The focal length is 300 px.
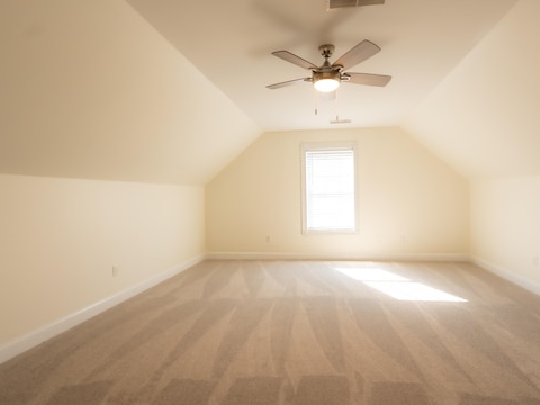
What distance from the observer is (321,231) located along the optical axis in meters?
5.63

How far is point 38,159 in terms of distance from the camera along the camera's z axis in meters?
2.61

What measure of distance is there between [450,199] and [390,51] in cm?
363

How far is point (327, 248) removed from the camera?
559 centimetres

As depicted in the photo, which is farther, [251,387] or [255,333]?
[255,333]

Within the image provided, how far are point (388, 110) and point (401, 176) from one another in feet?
4.81

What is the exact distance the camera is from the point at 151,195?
176 inches

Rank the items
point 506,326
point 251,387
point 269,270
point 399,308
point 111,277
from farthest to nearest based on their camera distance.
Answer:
point 269,270 > point 111,277 > point 399,308 > point 506,326 > point 251,387

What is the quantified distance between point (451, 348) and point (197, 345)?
2.09 metres

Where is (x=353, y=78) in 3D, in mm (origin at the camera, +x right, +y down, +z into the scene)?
(755, -1106, 2581)

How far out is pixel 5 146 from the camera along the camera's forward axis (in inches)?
90.5

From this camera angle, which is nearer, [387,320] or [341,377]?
[341,377]

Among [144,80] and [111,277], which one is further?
[111,277]

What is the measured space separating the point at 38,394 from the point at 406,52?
378 cm

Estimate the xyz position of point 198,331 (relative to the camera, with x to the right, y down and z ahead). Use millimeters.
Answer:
(-646, 1198, 2856)

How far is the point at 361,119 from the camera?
4.86 meters

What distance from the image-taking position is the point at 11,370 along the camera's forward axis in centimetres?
239

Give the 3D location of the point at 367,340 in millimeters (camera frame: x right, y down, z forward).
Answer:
(845, 1185, 2483)

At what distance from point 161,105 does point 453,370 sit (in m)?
3.39

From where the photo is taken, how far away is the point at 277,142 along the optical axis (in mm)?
5790

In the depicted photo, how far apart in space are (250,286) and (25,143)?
2823mm

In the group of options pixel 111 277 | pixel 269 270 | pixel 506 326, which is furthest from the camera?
pixel 269 270

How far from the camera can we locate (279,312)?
3208 mm
